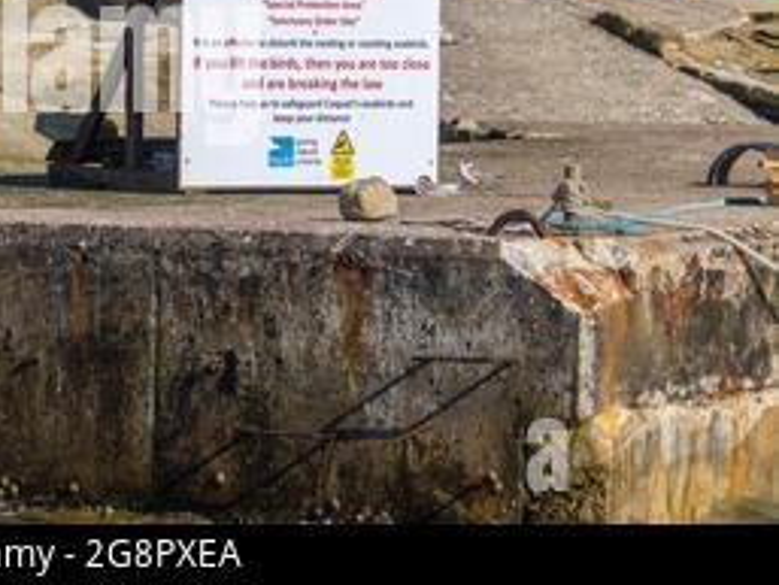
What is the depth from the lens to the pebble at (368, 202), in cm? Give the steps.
Edges: (338, 199), (398, 199)
True size across the line of sight ≈ 19.6 cm
Apparent size = 398 − 338 = 60 px
Focal length ≈ 3740 px
Depth = focal length × true size / apparent size = 3740 × 19.6 / 60 = 1221.7 cm
